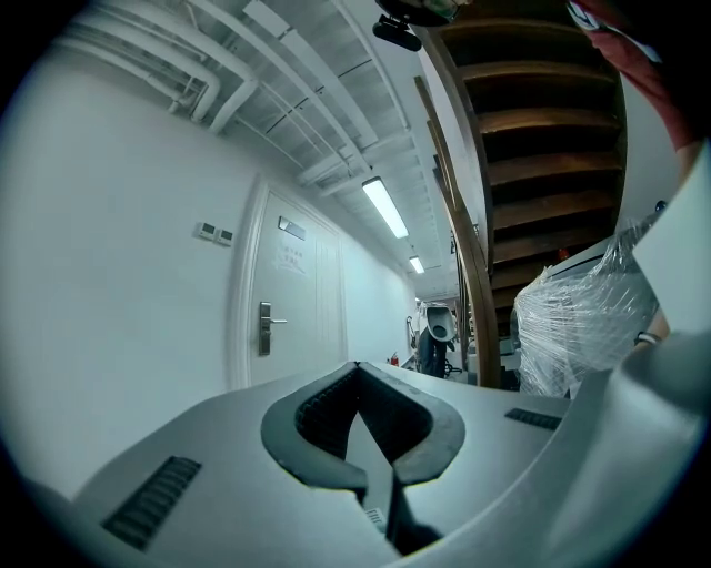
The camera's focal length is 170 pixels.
From the viewpoint of this photo, the spot at x=337, y=244 is 2.12 metres away.
From the viewpoint of this photo, the spot at x=349, y=245 is 2.41 metres away.
From the viewpoint of this photo, the spot at x=429, y=342 is 1.96 metres away.
From the viewpoint of this photo, the spot at x=281, y=314 is 1.23 metres away.
From the viewpoint of this photo, the spot at x=267, y=269 is 1.19 metres away.
